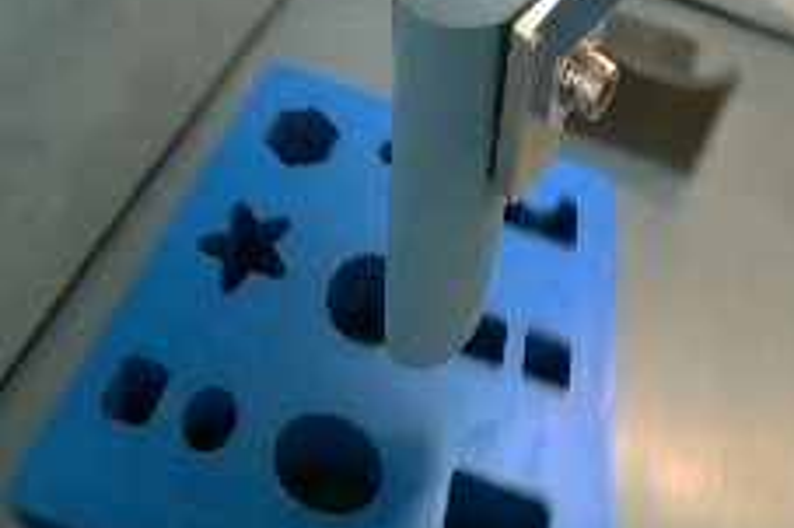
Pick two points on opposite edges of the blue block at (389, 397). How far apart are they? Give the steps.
Real size: about 22.4 cm
Edge pixels: (123, 305), (609, 474)
Size in pixels = sqrt((609 - 123)^2 + (474 - 305)^2) = 515 px
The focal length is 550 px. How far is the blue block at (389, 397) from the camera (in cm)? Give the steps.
Depth = focal length * real size / size in pixels = 550 * 22.4 / 515 = 23.9 cm
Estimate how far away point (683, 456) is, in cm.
30.2
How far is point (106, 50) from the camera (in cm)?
33.8
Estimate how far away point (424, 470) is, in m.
0.227
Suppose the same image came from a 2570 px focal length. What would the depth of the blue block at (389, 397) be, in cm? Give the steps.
Depth = focal length * real size / size in pixels = 2570 * 22.4 / 515 = 111.8 cm
